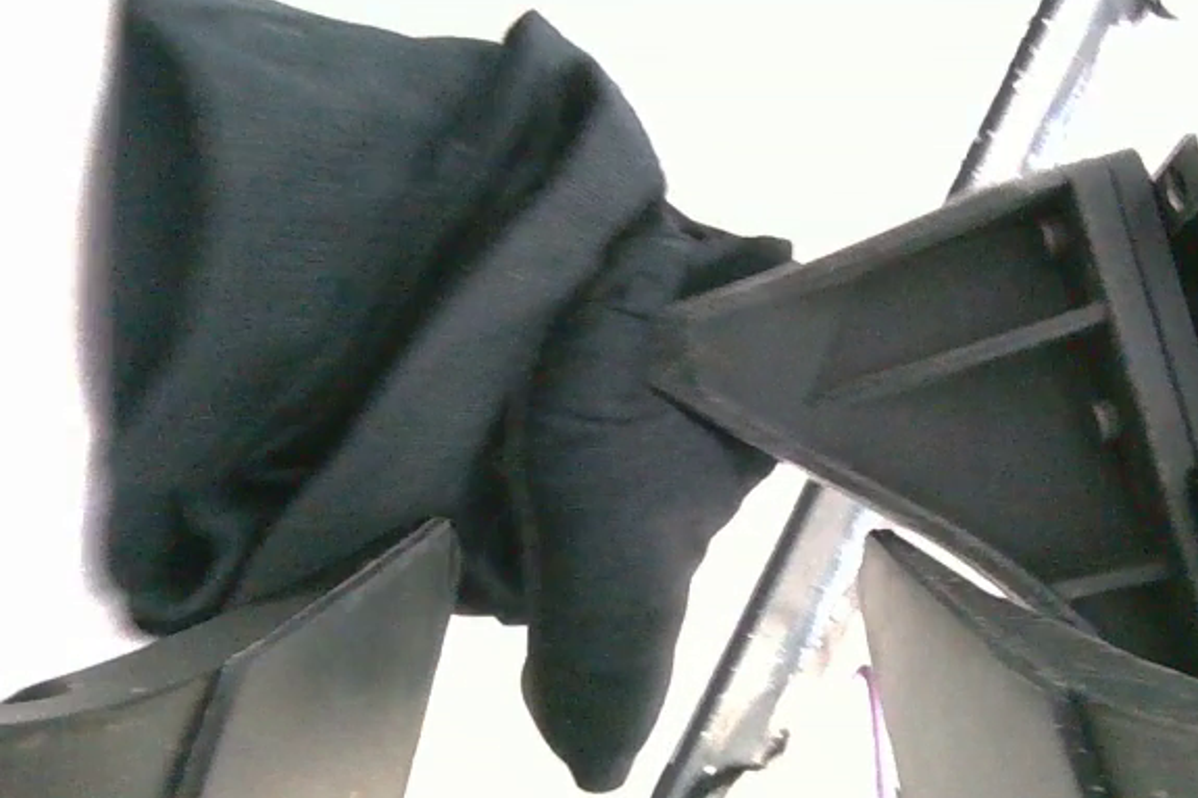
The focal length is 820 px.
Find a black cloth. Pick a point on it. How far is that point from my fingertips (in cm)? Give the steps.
Where the fingertips would meet: pixel (637, 550), depth ≈ 14.9 cm
Black cloth: pixel (396, 255), depth ≈ 11.9 cm
Forward = object depth - fingertip depth = 11.9 - 14.9 = -3.0 cm
Right of the fingertips ≈ -3.4 cm
Down from the fingertips ≈ -4.7 cm
Distance = √(forward² + right² + down²) = √((-3.0)² + (-3.4)² + (-4.7)²) = 6.5 cm
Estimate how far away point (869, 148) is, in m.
0.24
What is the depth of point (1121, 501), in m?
0.13
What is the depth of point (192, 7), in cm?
9.2
